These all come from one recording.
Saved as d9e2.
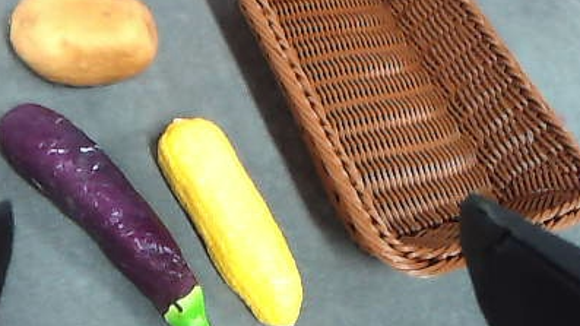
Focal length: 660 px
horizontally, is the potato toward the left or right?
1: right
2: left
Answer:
2
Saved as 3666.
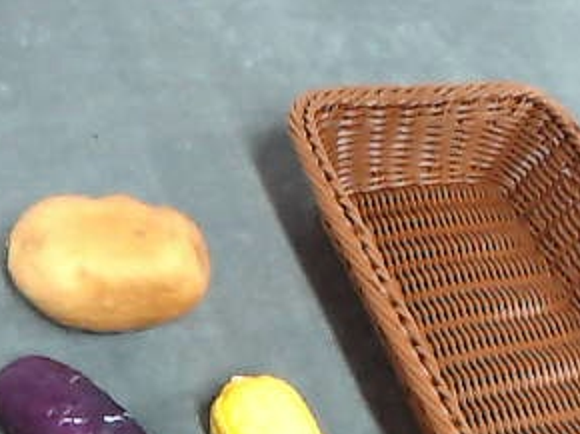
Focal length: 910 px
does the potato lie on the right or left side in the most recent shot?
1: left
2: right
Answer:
1
